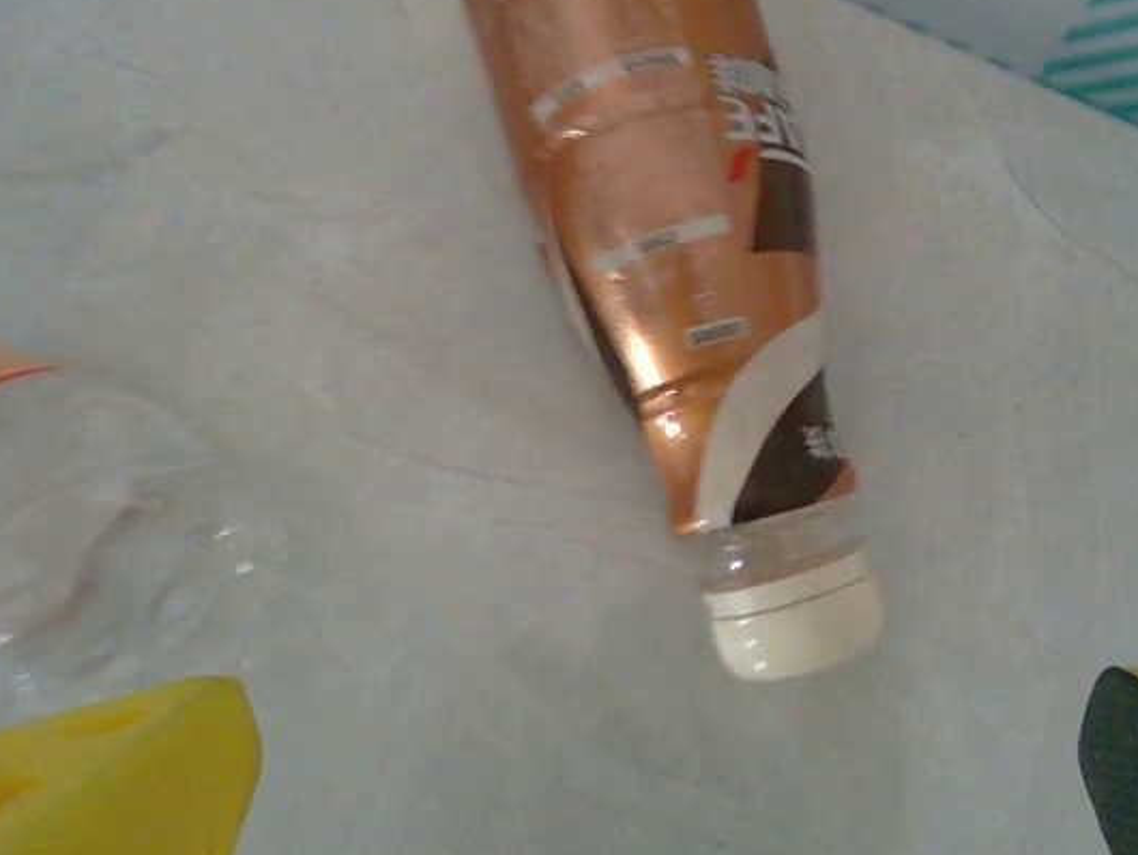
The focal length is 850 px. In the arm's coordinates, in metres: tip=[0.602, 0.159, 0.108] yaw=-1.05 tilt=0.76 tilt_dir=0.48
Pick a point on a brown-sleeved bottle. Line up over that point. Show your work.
Brown-sleeved bottle: pixel (666, 205)
Going straight down, the gripper lands at: (653, 693)
Offset right in the picture: about 0.002 m
Offset up in the picture: about 0.082 m
Picture right, in the arm's axes = (cos(yaw), sin(yaw)) = (cos(-1.05), sin(-1.05)) = (0.498, -0.867)
Picture up, in the arm's axes = (-sin(yaw), cos(yaw)) = (0.867, 0.498)
Move = offset right * picture right + offset up * picture up = 0.002 * (0.498, -0.867) + 0.082 * (0.867, 0.498) = (0.072, 0.039) m
New position = tip + move = (0.602, 0.159) + (0.072, 0.039) = (0.674, 0.198) m
Length of the move = sqrt(0.072^2 + 0.039^2) = 0.082 m
Lined up before moving (within 0.02 m)? 0.082 >= 0.02, so no
